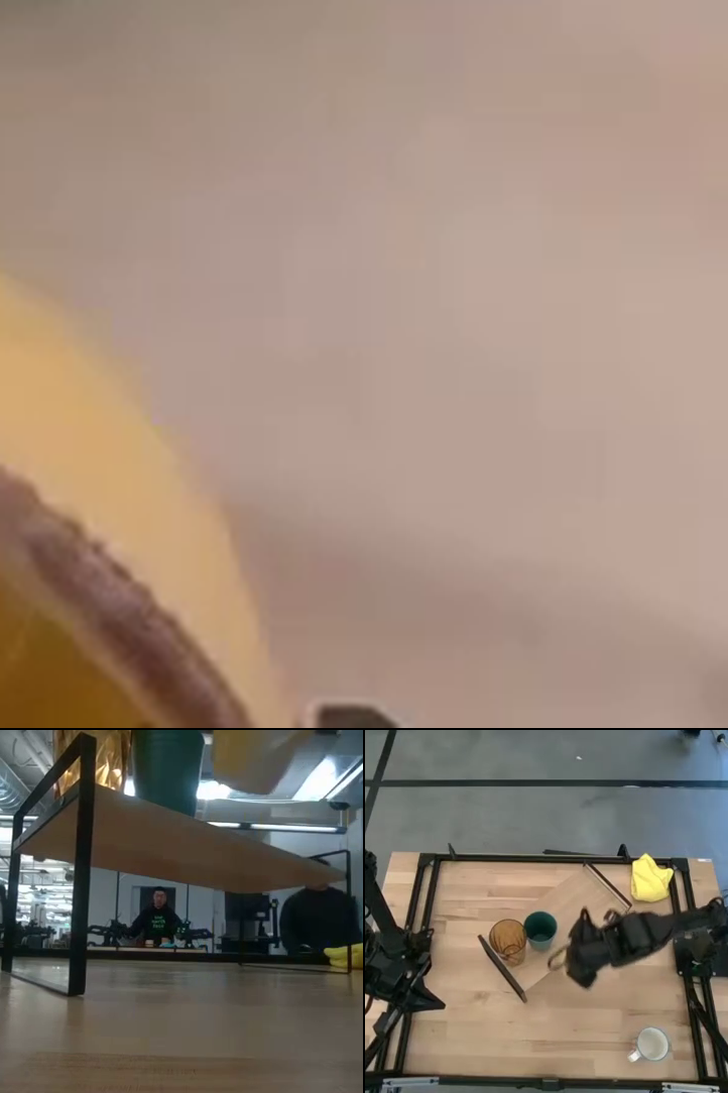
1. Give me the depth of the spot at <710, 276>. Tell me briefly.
From where the picture was taken, the spot at <710, 276> is about 251 mm away.
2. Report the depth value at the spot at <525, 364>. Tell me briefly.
From the viewpoint of this photo, the spot at <525, 364> is 242 mm away.
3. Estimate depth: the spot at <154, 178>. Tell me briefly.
Seen from the camera, the spot at <154, 178> lies at a depth of 227 mm.
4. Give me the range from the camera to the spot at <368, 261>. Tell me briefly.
The z-distance from the camera to the spot at <368, 261> is 236 mm.
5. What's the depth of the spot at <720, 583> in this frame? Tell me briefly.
From the lens, the spot at <720, 583> is about 251 mm away.
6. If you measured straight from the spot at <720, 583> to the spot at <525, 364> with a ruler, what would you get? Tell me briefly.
From the spot at <720, 583> to the spot at <525, 364> it is 47 mm.
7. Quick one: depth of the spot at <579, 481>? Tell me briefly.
Along the camera's viewing axis, the spot at <579, 481> is 244 mm out.
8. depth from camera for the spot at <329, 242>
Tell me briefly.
Seen from the camera, the spot at <329, 242> lies at a depth of 234 mm.
